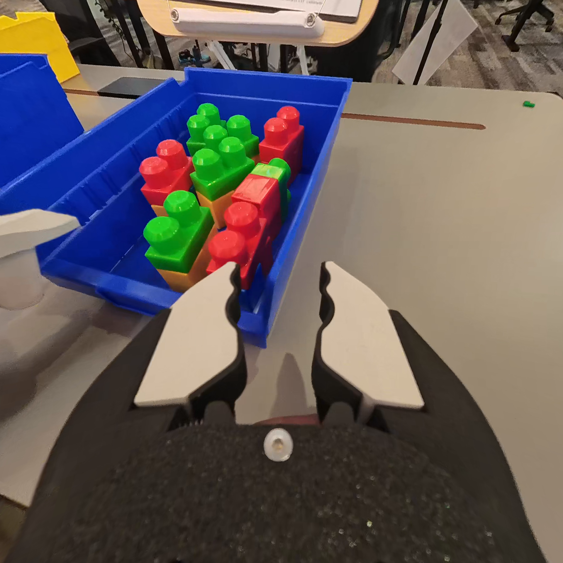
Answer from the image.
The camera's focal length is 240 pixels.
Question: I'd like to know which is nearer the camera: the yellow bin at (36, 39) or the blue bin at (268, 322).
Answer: The blue bin, it seems.

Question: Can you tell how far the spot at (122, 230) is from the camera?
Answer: 25.5 centimetres from the camera.

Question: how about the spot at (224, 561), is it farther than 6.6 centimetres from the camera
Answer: Nope

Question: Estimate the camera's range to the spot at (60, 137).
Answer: Around 39.1 centimetres.

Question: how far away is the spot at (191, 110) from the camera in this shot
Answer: About 31.5 centimetres from the camera.

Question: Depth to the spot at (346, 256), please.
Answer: I'd say 25.7 centimetres.

